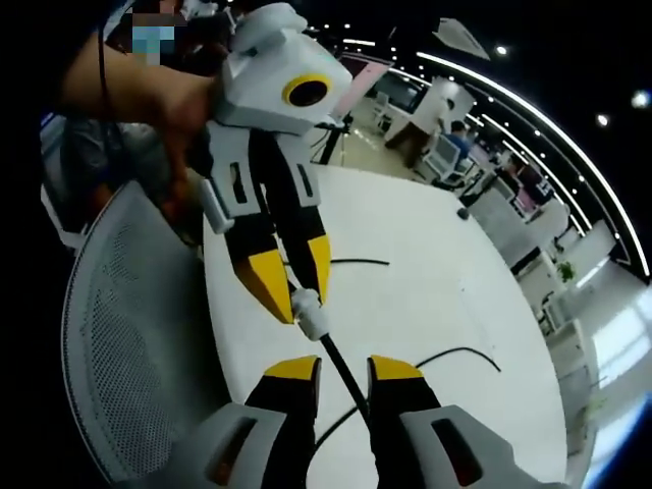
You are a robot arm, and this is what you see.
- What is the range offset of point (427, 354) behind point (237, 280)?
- Roughly 5.2 centimetres.
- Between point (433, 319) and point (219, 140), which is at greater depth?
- Point (433, 319).
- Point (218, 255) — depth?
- Roughly 32.7 centimetres.
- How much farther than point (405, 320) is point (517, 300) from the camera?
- Roughly 30.3 centimetres.
